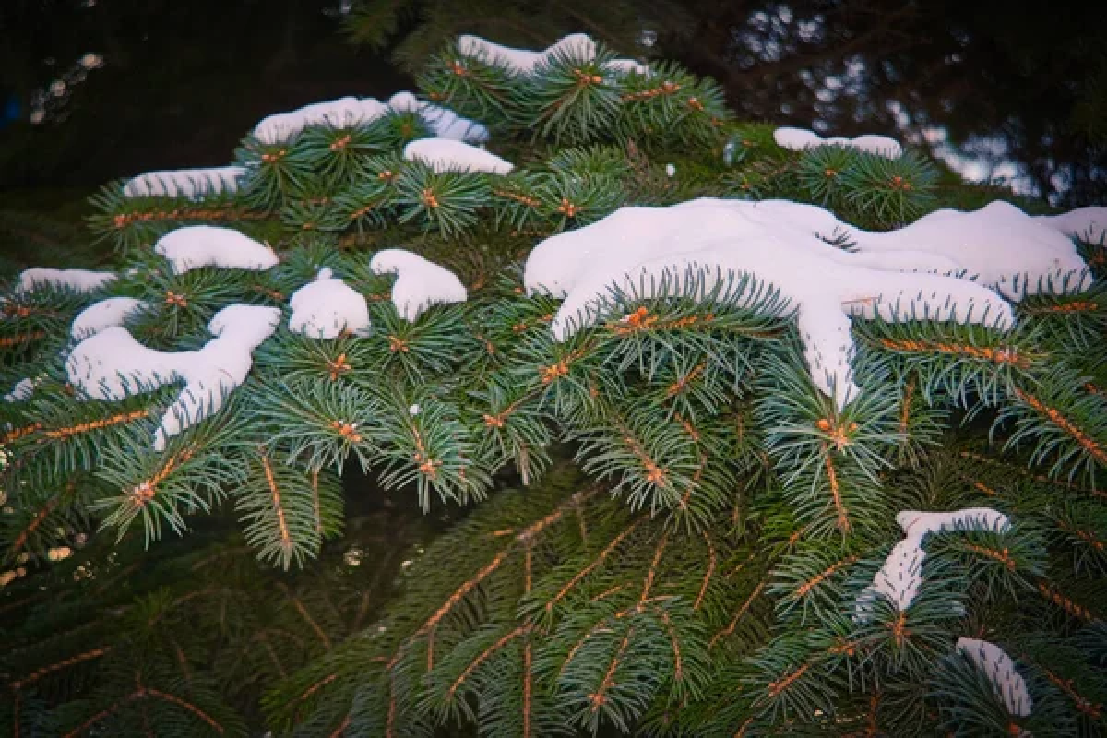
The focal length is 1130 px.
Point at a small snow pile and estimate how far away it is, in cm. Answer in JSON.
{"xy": [757, 257], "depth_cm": 59.2}
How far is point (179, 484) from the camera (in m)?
0.560
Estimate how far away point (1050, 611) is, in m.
0.559
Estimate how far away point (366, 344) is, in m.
0.614
